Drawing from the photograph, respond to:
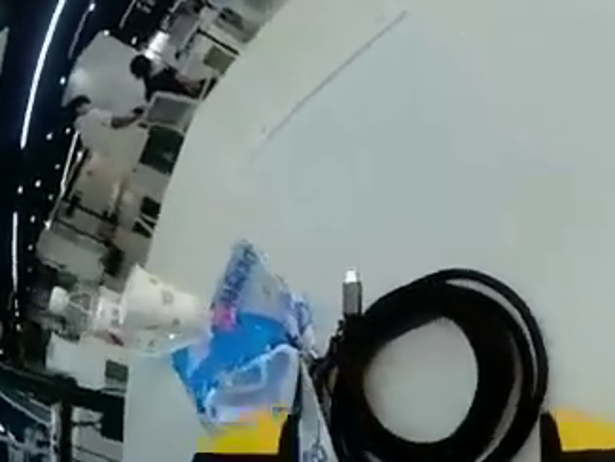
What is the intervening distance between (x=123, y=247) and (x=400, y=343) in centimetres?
598.9

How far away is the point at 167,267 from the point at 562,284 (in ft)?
2.084

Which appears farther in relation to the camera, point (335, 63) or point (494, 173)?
point (335, 63)

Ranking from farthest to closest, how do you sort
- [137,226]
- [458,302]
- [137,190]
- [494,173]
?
[137,226] → [137,190] → [494,173] → [458,302]

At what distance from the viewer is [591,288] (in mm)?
122

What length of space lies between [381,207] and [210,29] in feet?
13.044

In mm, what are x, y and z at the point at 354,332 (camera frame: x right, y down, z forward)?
(23, 52, 200)

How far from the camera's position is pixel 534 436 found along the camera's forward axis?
0.388ft

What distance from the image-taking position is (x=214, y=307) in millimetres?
342

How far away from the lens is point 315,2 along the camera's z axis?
64.4 centimetres

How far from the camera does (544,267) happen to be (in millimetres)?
143

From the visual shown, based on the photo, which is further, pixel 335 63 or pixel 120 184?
pixel 120 184

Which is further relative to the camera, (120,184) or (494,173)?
(120,184)

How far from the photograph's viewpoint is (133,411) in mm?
602

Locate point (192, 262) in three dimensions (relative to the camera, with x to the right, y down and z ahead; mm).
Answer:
(-165, 42, 550)

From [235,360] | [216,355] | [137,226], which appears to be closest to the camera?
[235,360]

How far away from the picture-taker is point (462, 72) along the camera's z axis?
236 millimetres

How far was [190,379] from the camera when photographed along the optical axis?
0.285 m

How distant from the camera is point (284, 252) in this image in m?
0.332

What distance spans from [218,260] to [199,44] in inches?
140.28

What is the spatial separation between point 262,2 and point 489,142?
2530 mm

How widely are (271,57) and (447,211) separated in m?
0.588

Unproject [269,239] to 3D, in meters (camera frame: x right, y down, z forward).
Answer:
(-0.035, 0.007, 0.365)
